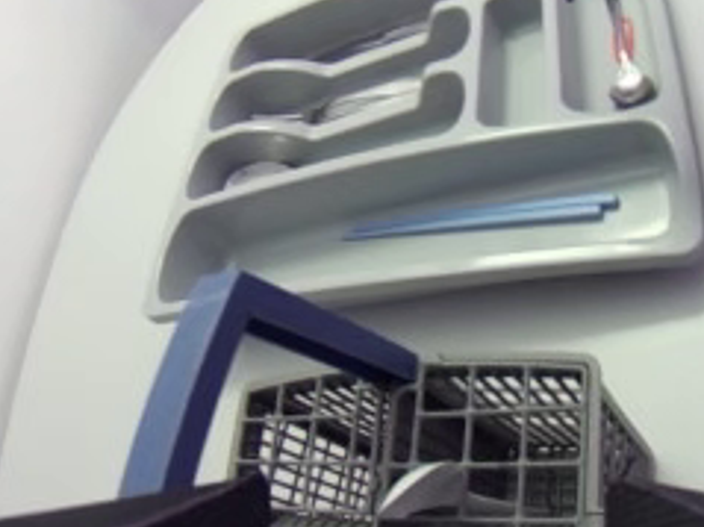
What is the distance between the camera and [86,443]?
0.528m

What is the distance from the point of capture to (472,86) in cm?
38.7

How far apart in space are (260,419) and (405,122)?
25.9 centimetres

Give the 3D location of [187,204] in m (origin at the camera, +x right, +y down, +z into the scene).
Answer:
(-0.122, -0.044, 0.482)

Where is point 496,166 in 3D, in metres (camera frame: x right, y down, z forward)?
(0.082, -0.057, 0.377)

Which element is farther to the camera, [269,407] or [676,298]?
[676,298]

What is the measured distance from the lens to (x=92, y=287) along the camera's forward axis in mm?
636

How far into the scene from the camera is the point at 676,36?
37.6 cm

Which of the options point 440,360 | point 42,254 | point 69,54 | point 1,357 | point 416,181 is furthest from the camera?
point 69,54

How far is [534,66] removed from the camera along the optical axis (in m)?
0.417

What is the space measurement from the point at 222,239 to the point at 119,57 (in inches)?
20.56

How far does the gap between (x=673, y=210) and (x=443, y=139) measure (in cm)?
13.5

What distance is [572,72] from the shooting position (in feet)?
1.244

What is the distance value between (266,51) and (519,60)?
250 millimetres

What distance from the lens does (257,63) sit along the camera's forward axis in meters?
0.580

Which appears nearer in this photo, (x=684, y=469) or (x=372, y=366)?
(x=372, y=366)

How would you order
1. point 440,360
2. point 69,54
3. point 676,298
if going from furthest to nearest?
point 69,54
point 676,298
point 440,360

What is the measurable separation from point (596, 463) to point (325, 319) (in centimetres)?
9.0

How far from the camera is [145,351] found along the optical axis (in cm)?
53.2

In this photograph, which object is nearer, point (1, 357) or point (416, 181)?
point (416, 181)

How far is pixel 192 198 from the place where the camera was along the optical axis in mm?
490

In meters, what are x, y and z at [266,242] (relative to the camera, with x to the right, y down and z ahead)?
(-0.063, -0.016, 0.493)

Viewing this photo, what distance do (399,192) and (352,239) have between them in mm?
51
